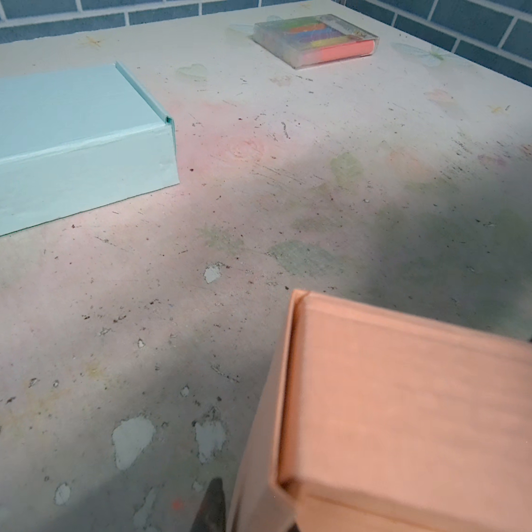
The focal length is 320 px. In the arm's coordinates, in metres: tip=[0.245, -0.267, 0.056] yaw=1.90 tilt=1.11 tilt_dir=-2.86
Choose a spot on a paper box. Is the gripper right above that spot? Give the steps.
Paper box: pixel (19, 151)
Going straight down, the gripper lands at: (225, 512)
Gap right in the picture ≈ -0.128 m
Gap up in the picture ≈ 0.167 m
Picture right, in the arm's axes = (cos(yaw), sin(yaw)) = (cos(1.90), sin(1.90)) = (-0.323, 0.946)
Picture up, in the arm's axes = (-sin(yaw), cos(yaw)) = (-0.946, -0.323)
Move = gap right * picture right + gap up * picture up = -0.128 * (-0.323, 0.946) + 0.167 * (-0.946, -0.323) = (-0.117, -0.175) m
New position = tip + move = (0.245, -0.267) + (-0.117, -0.175) = (0.128, -0.442) m
Distance to move = sqrt((-0.117)^2 + (-0.175)^2) = 0.211 m
Lined up (within 0.02 m)? 0.211 >= 0.02, so no
